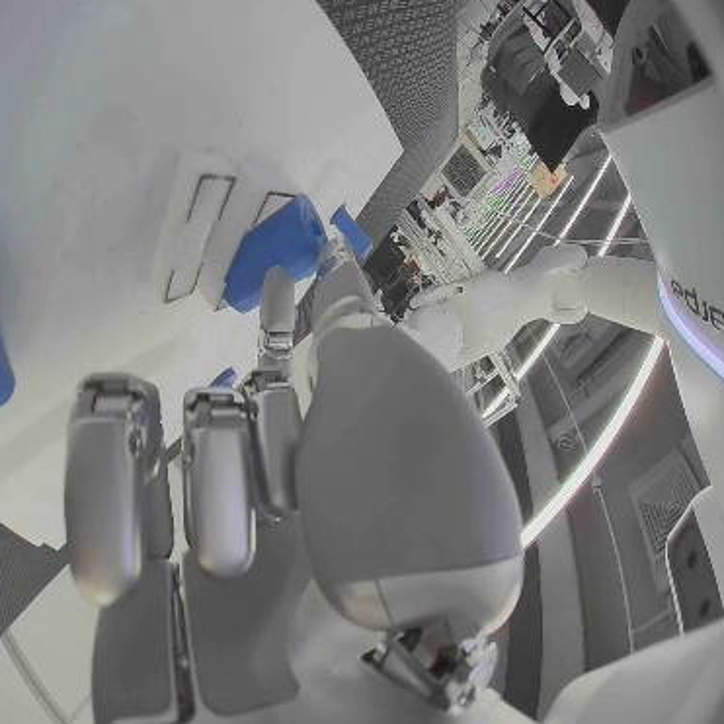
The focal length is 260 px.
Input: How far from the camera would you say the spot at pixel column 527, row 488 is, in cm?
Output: roughly 243.5 centimetres
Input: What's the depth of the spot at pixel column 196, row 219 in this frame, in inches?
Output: roughly 3.5 inches
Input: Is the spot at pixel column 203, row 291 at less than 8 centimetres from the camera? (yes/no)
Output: no
